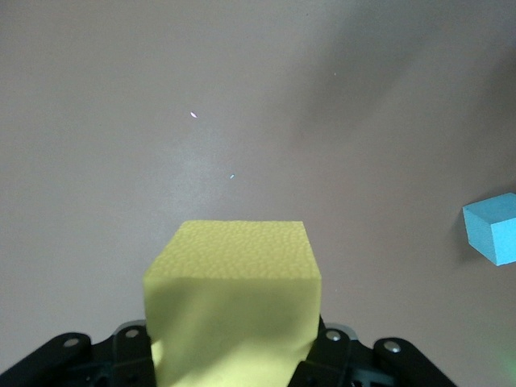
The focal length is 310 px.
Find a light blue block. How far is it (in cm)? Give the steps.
Location: (489, 218)
Edge pixels: (488, 199), (501, 264)
Size in the image = √((501 − 488)² + (264 − 199)²) = 66 px
True size ≈ 8.2 cm
Depth = focal length × true size ÷ size in the image = 310 × 8.2 ÷ 66 = 38.5 cm
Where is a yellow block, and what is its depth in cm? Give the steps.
Location: (231, 288)
Edge pixels: (145, 303), (319, 303)
Size in the image = 319 − 145 = 174 px
True size ≈ 5.9 cm
Depth = focal length × true size ÷ size in the image = 310 × 5.9 ÷ 174 = 10.5 cm
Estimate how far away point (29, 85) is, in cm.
38.7
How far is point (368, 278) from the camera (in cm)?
45.5
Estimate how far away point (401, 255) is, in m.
0.441
